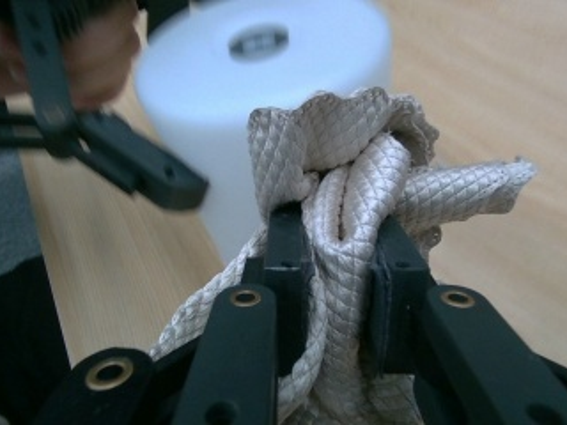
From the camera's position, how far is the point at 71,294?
224 millimetres

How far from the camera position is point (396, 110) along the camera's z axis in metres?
0.090

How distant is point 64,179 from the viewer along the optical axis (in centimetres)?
29.4

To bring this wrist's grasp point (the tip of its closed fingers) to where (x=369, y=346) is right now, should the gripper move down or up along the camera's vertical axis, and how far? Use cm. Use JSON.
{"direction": "down", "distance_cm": 2.3}

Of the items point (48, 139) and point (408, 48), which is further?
point (408, 48)

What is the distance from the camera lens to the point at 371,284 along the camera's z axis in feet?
0.266

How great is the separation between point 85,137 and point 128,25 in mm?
69

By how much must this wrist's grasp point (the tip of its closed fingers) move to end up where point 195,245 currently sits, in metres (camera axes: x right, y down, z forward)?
(-0.064, 0.013, 0.117)

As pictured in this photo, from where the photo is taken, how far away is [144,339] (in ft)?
0.647

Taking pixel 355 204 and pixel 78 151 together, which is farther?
pixel 78 151

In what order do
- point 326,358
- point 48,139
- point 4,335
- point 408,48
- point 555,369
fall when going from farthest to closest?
1. point 408,48
2. point 4,335
3. point 48,139
4. point 326,358
5. point 555,369

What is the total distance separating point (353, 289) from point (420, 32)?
0.326 metres

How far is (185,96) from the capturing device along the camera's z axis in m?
0.109

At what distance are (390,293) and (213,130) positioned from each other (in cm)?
5.5

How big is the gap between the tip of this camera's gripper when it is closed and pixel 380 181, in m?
0.029

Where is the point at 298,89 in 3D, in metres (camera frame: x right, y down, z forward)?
(0.003, -0.027, 0.086)

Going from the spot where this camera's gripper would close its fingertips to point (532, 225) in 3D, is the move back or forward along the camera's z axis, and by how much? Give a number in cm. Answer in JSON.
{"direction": "forward", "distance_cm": 8.3}

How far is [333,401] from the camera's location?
0.284 feet

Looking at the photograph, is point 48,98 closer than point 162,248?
Yes

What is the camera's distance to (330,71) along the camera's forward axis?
0.304ft

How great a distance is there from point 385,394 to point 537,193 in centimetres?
17.6

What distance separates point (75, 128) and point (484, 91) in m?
0.265

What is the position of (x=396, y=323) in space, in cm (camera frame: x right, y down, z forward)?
(2.2, 2.2, 7.4)

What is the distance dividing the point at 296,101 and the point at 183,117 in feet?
0.122

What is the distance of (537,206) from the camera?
0.662 feet

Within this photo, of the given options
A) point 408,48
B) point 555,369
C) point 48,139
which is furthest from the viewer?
point 408,48

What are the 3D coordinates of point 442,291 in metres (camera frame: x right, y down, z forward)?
(0.030, 0.015, 0.070)
